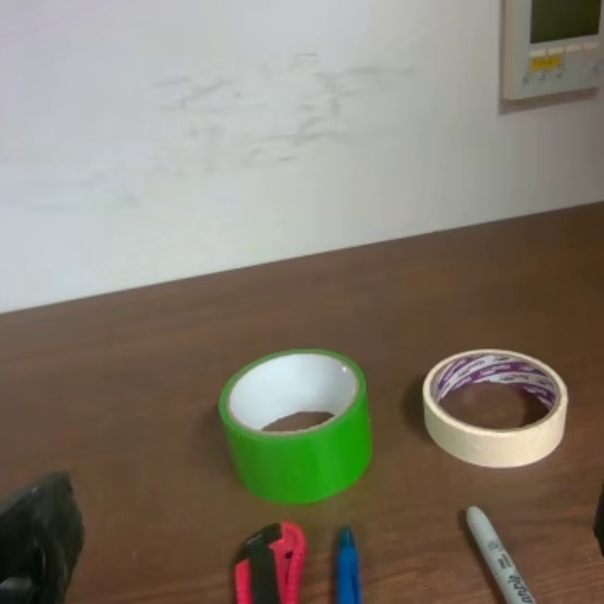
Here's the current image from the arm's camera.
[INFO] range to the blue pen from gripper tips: 8.0in
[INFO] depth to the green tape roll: 12.0in
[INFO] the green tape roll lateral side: Left
